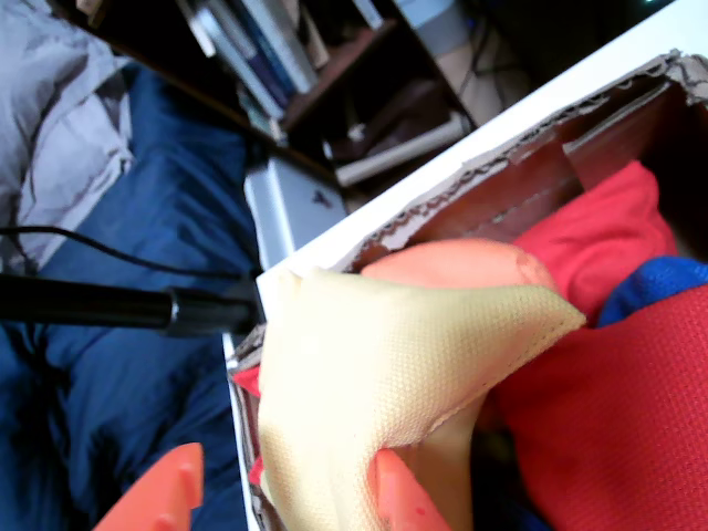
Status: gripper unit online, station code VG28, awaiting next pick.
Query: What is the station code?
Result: The station code is VG28.
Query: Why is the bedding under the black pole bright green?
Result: It isn't green; it's dark blue.
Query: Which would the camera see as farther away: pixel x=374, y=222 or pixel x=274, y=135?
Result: Pixel x=274, y=135.
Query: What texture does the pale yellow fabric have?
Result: A woven, grid-like weave
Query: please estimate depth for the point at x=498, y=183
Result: 0.123 meters.
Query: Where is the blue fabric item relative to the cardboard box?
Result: Inside the box
